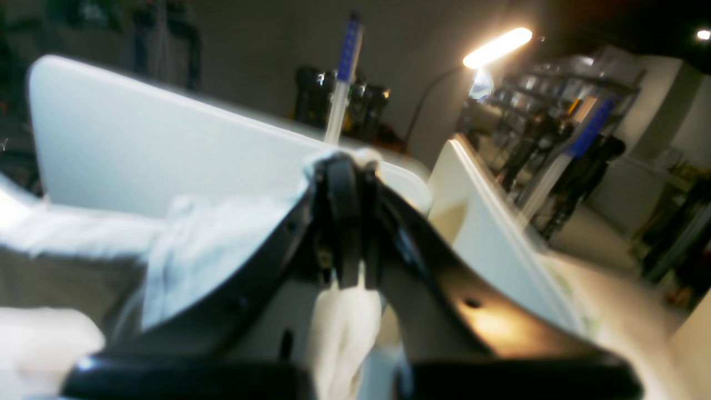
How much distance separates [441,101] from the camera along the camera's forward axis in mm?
2286

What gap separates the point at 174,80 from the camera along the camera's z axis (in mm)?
1935

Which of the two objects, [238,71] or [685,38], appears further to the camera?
[685,38]

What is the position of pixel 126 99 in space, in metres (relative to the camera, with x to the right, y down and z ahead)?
(-0.370, -0.163, 0.488)

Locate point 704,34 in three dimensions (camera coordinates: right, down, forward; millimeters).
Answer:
(3326, -1588, 2816)

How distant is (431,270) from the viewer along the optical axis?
6.5cm

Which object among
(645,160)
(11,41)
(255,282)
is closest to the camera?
(255,282)

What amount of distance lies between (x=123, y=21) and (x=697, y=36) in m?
4.752

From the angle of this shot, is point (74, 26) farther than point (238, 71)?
No

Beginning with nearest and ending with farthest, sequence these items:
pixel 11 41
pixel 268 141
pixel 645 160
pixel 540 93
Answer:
pixel 268 141
pixel 11 41
pixel 540 93
pixel 645 160

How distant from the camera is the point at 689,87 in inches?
122.74

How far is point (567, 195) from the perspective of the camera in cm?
258.2

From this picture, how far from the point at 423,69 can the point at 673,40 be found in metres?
2.632

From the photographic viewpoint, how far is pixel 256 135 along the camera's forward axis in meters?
0.486

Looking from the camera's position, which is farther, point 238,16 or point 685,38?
point 685,38

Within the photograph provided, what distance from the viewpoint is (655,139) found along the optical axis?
10.887 feet

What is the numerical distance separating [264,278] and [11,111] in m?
2.481

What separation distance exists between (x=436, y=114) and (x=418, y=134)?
193 millimetres

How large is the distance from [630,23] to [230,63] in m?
3.516

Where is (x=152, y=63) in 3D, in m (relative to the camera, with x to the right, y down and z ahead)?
(-1.235, -0.832, 1.830)

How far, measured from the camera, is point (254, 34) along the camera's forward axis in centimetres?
212.8

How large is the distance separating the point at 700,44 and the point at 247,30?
4142 millimetres

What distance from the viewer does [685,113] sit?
3.221 meters
